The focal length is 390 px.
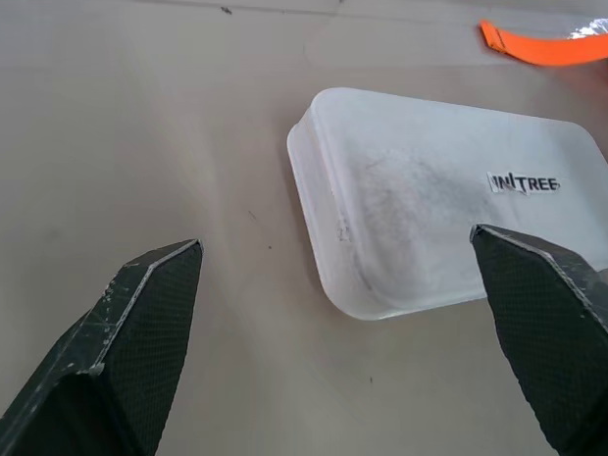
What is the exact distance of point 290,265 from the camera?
145 millimetres

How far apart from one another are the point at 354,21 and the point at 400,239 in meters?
0.175

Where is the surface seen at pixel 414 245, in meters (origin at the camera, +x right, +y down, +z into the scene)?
(0.037, 0.006, 0.131)

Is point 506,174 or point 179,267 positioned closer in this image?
point 179,267

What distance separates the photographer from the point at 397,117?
0.518ft

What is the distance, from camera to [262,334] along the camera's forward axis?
128mm

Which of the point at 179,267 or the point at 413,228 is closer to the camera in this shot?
the point at 179,267

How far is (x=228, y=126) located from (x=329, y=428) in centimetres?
12.3

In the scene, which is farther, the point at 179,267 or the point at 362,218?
the point at 362,218

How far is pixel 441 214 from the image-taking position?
5.60 inches

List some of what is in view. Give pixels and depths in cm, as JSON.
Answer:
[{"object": "box", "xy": [430, 217], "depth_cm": 13.9}]

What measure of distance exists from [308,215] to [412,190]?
0.040m

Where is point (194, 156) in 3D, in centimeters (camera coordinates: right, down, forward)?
(-4.3, -2.8, 15.3)

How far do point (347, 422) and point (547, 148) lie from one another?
0.170m

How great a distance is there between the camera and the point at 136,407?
63 millimetres

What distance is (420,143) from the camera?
15.6 cm

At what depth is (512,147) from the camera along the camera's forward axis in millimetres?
184

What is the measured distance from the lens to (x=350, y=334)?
0.458ft
